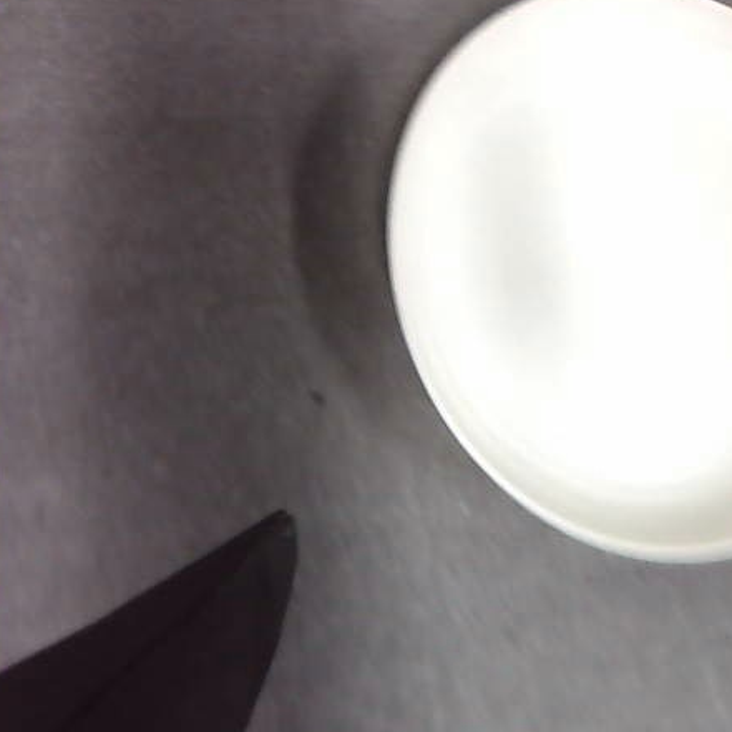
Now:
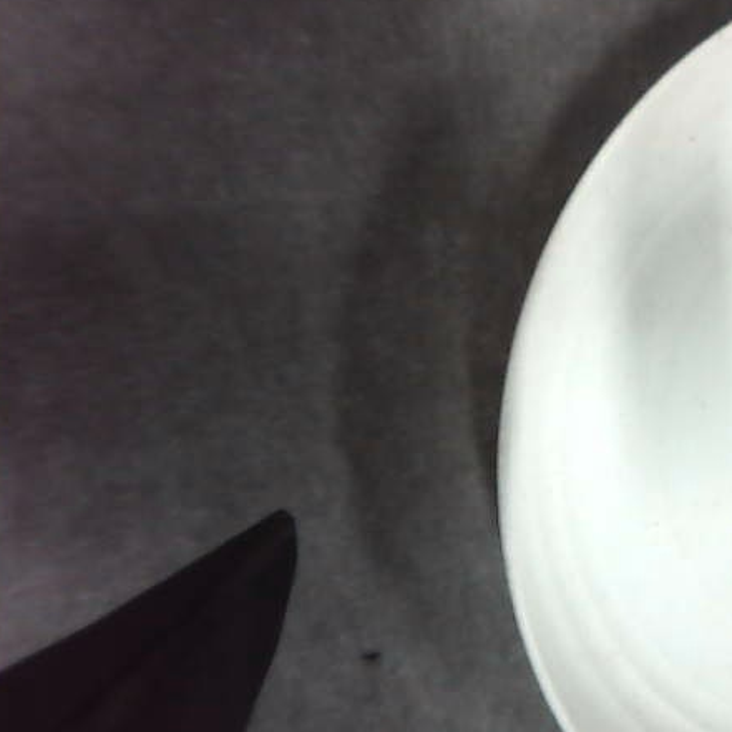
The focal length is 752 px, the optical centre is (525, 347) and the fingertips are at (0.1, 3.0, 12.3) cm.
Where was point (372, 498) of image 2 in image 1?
[316, 296]
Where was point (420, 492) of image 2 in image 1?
[347, 295]
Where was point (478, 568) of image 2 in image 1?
[386, 346]
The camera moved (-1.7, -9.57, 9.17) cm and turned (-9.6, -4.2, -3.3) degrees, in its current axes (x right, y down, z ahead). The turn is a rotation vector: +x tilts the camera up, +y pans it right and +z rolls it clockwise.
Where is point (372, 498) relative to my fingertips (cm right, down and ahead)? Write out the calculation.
Same point in image 1: (316, 296)
Lens distortion: small
Corrected for the turn = (316, 296) rotated by (9.6, 4.2, 3.3) degrees = (377, 158)
Shift in y = 158 − 498 = -340 px
Pixels from centre = 158 − 347 = -189 px
Depth = (focal length × move down − pixels from centre × move ahead) / shift = (752 × (-9.57) − (-189) × 9.17) / (-340) = (-7196.64 − (-1733.13)) / (-340) = -5463.51 / (-340) = 16.1 cm
Right of the camera = (x − centre x) × depth / focal length = (372 − 525) × 16.1 / 752 = -3.3 cm
Down from the camera = (y − centre y) × depth / focal length = (498 − 347) × 16.1 / 752 = 3.2 cm
From the fingertips = (right, down, depth) − fingertips = (-3.3, 3.2, 16.1) − (0.1, 3.0, 12.3) = (-3.4, 0.2, 3.8) cm
Is that point where the fingertips would close? no
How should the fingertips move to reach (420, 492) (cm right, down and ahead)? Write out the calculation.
Same point in image 1: (347, 295)
Lens distortion: small
Corrected for the turn = (347, 295) rotated by (9.6, 4.2, 3.3) degrees = (407, 159)
Shift in y = 159 − 492 = -333 px
Pixels from centre = 159 − 347 = -188 px
Depth = (focal length × move down − pixels from centre × move ahead) / shift = (752 × (-9.57) − (-188) × 9.17) / (-333) = (-7196.64 − (-1723.96)) / (-333) = -5472.68 / (-333) = 16.4 cm
Right of the camera = (x − centre x) × depth / focal length = (420 − 525) × 16.4 / 752 = -2.3 cm
Down from the camera = (y − centre y) × depth / focal length = (492 − 347) × 16.4 / 752 = 3.2 cm
From the fingertips = (right, down, depth) − fingertips = (-2.3, 3.2, 16.4) − (0.1, 3.0, 12.3) = (-2.4, 0.2, 4.1) cm
Is that point where the fingertips would close? no
